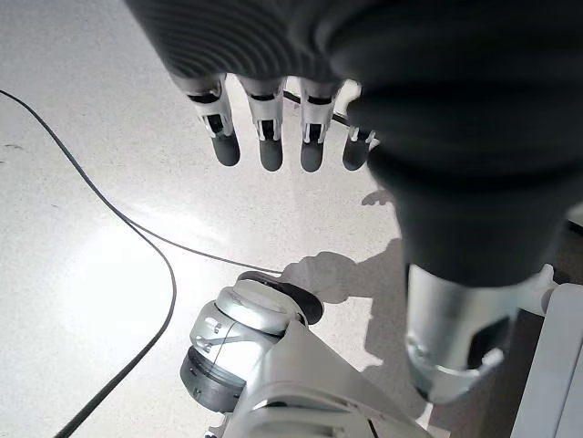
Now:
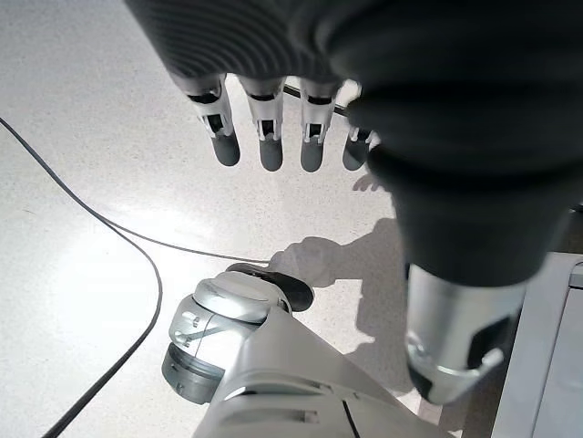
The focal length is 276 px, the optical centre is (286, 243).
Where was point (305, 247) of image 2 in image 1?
[319, 261]
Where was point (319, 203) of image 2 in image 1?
[335, 217]
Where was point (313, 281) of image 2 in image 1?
[325, 296]
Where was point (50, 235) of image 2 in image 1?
[74, 231]
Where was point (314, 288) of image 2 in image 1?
[325, 303]
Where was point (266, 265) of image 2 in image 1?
[279, 275]
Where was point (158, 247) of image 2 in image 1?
[176, 250]
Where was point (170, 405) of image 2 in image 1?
[173, 409]
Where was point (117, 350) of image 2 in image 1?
[126, 349]
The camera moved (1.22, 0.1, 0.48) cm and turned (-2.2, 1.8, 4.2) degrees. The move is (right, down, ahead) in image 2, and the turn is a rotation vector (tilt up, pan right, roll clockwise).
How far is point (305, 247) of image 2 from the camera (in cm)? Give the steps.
Match in image 1: (319, 261)
Lens distortion: small
Without the rotation = (319, 261) rotated by (2.2, -1.8, -4.2) degrees = (311, 248)
Parallax in x = 311 - 305 = 6 px, too small to triangulate
Depth by eye ≈ 63.8 cm
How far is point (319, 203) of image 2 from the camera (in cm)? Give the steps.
Match in image 1: (335, 217)
Lens distortion: small
Without the rotation = (335, 217) rotated by (2.2, -1.8, -4.2) degrees = (324, 203)
Parallax in x = 324 - 319 = 5 px, too small to triangulate
Depth by eye ≈ 64.9 cm
